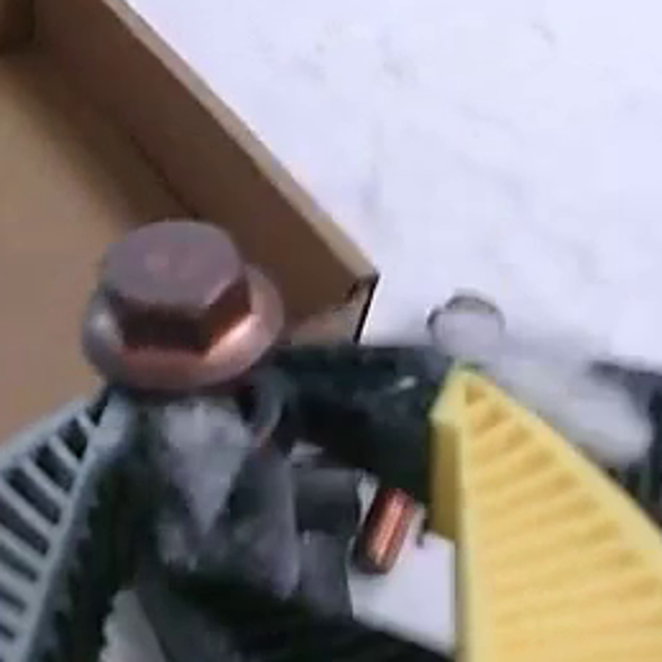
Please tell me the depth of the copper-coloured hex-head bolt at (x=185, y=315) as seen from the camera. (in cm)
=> 11.8
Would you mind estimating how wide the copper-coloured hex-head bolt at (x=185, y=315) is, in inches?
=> 0.7
